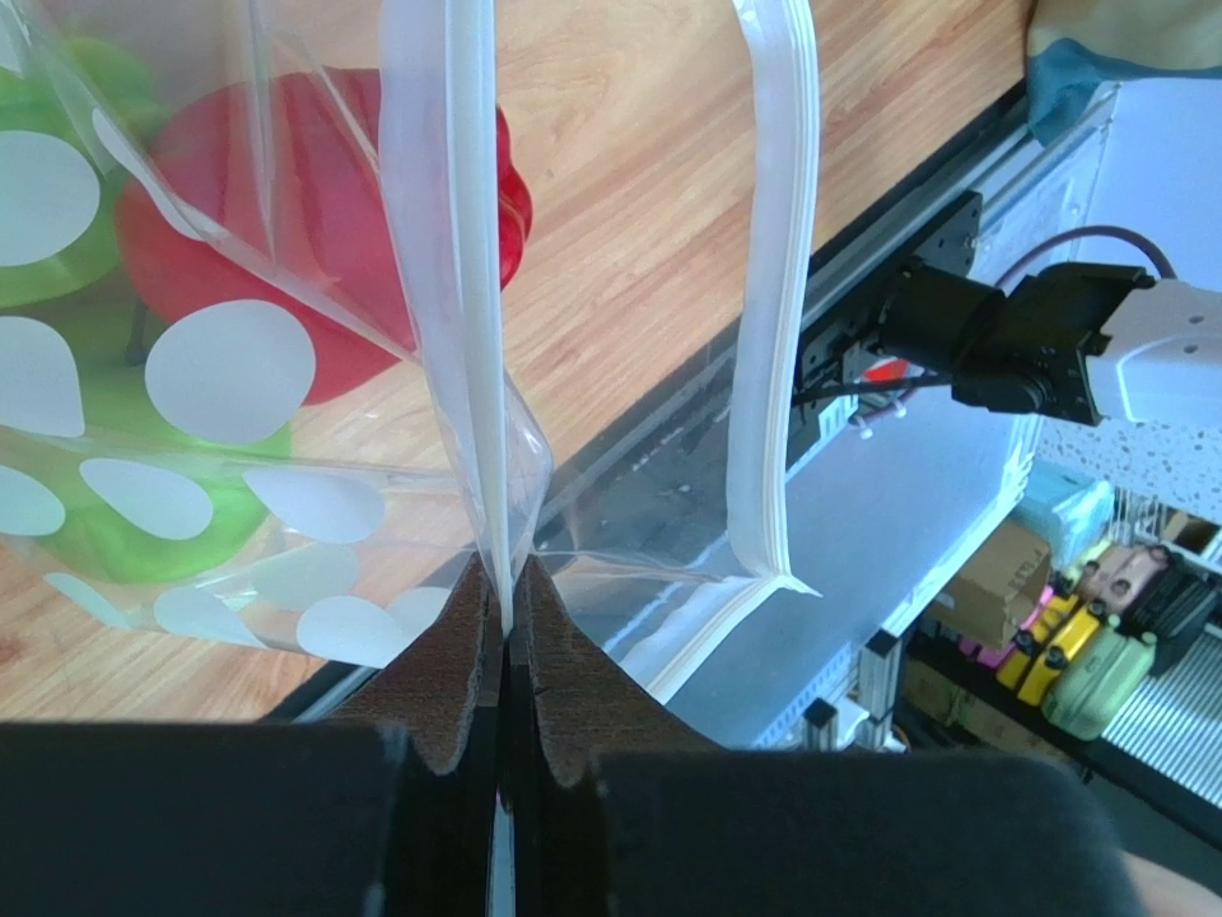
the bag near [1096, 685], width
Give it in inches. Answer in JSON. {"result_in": 9.8}
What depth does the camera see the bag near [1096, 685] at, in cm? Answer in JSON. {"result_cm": 341.8}
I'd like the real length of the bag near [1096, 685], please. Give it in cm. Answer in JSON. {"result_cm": 49.0}
